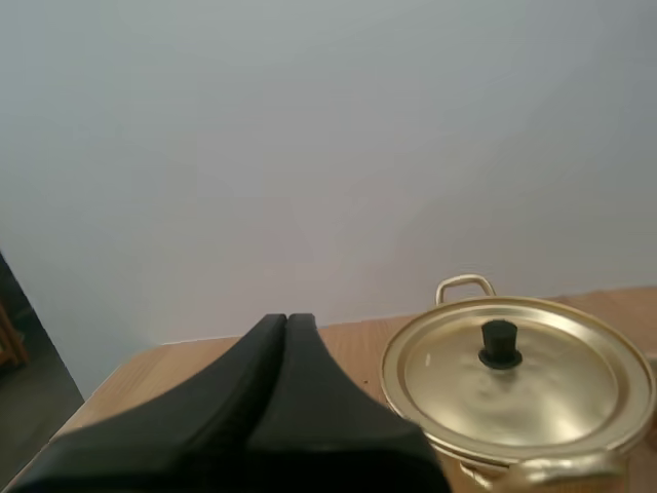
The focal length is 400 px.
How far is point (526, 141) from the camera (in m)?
0.420
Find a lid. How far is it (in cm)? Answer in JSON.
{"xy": [507, 380], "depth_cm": 25.7}
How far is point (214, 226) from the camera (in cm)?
48.0
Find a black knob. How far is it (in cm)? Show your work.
Location: (500, 354)
Edge pixels: (500, 319), (500, 369)
Apparent span = 369 - 319 = 50 px
Real span ~ 3.3 cm
Depth = focal length * real span / apparent span = 400 * 3.3 / 50 = 26.4 cm
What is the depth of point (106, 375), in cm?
57.4
